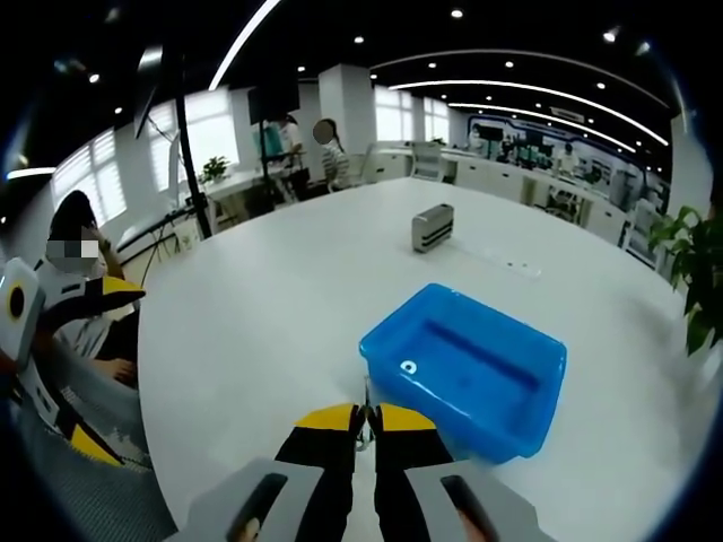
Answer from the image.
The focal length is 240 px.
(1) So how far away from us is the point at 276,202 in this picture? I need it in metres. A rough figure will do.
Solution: Approx. 2.12 m.
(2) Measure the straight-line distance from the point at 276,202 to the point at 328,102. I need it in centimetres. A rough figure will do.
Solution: Approx. 261 cm.
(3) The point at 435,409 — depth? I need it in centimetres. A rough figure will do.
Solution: Approx. 16 cm.
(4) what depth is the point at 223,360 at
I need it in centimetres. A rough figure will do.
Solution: Approx. 24 cm.
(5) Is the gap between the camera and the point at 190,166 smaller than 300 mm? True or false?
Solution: False.
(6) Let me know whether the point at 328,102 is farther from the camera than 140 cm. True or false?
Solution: True.
